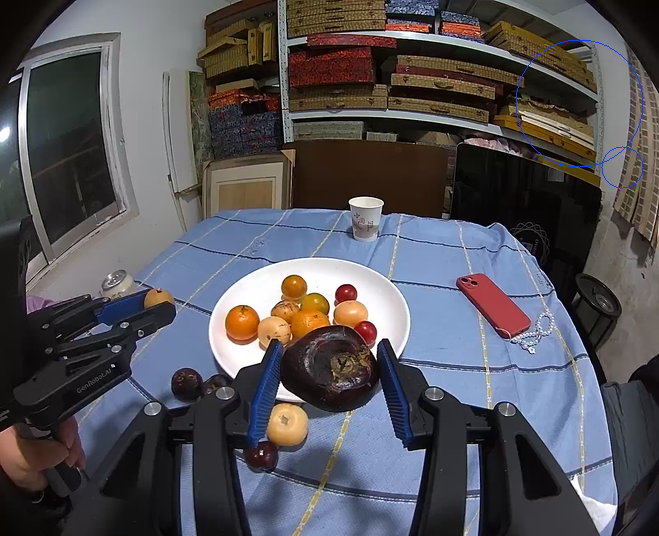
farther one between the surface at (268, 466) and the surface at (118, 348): The surface at (268, 466)
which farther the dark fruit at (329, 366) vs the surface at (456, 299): The surface at (456, 299)
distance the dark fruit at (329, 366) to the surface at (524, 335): 13.8 in
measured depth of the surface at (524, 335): 11.5 in
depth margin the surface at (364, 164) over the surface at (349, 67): 13.1 in
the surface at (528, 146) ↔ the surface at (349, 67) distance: 41.1 in
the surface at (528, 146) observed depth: 36.7 in
